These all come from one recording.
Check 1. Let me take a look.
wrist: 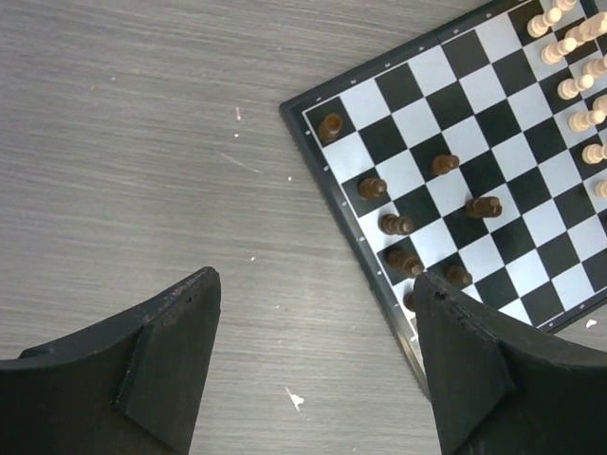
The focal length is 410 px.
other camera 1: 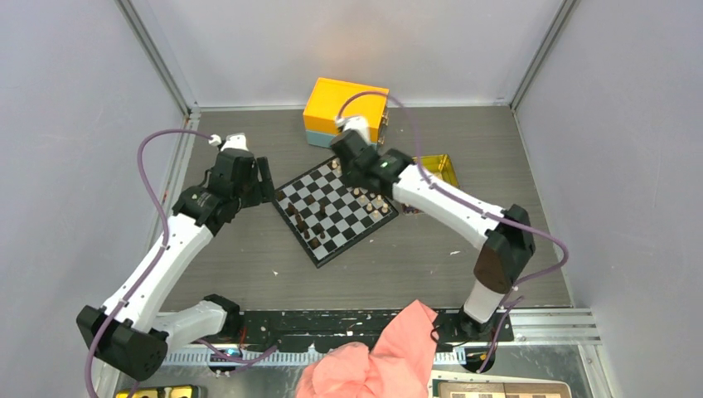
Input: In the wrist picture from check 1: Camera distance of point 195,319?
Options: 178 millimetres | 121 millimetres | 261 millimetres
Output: 121 millimetres
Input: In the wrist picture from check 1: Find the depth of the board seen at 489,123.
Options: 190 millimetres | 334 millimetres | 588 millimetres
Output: 334 millimetres
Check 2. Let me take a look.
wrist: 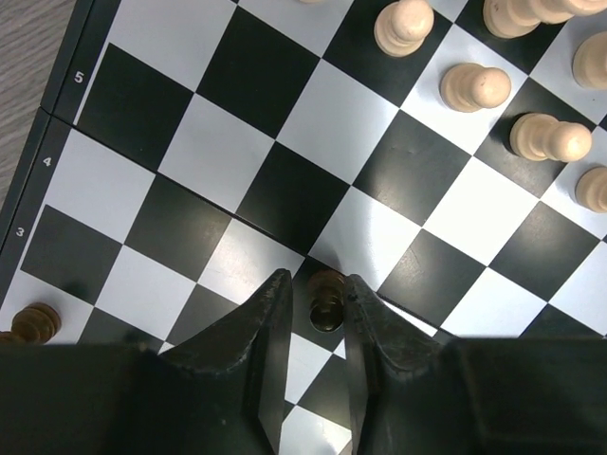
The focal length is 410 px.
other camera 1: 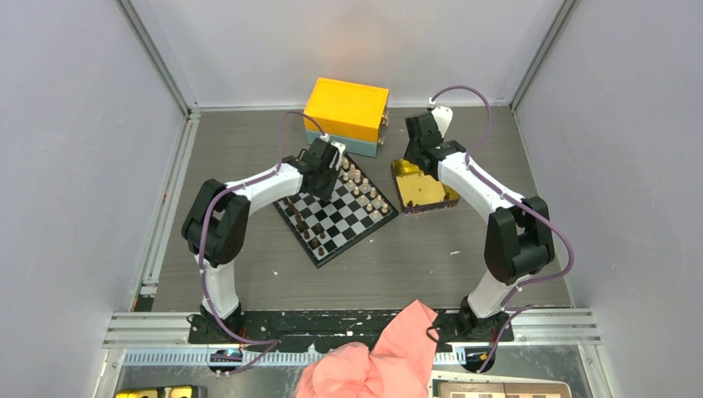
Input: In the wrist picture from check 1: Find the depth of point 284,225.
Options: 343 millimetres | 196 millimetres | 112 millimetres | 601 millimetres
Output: 343 millimetres
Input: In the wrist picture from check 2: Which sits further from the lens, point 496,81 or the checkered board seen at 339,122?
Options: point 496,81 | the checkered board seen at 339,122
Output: the checkered board seen at 339,122
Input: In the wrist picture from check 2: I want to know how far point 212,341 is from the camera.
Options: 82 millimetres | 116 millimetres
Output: 82 millimetres
